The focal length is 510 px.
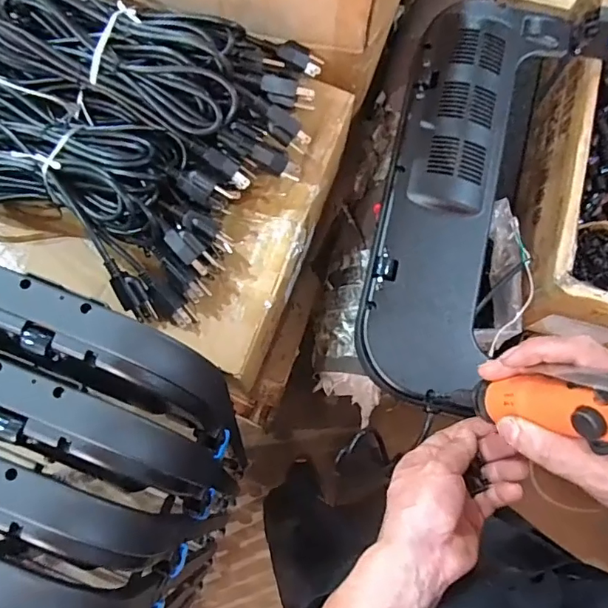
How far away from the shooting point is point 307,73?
1.844 feet

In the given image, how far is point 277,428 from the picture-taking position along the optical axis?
1.369m

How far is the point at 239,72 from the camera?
494mm

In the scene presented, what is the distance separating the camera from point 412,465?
0.442m

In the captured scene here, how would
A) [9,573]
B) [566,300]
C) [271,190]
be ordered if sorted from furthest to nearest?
1. [566,300]
2. [271,190]
3. [9,573]

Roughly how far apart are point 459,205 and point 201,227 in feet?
0.918

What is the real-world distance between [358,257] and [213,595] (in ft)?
3.487

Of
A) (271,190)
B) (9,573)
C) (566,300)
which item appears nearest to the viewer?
(9,573)

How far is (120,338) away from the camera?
362 millimetres

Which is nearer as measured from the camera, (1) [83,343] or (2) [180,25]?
(1) [83,343]

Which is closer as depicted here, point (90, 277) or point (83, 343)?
point (83, 343)

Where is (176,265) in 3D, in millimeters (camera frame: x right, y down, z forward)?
(-121, -36, 473)

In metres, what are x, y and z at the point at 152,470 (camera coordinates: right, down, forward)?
(-0.112, 0.124, 0.362)

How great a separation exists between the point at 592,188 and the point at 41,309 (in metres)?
0.800

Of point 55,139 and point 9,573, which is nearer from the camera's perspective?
point 9,573

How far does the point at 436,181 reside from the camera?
56.4cm

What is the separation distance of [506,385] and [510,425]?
34 millimetres

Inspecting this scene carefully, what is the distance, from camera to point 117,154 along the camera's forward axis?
0.488 meters

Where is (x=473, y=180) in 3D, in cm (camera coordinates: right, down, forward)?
(18.3, -13.3, 56.7)

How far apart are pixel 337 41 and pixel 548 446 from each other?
43.7 cm

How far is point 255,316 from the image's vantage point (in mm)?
502

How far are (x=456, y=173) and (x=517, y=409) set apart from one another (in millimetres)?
292

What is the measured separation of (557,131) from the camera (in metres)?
0.723
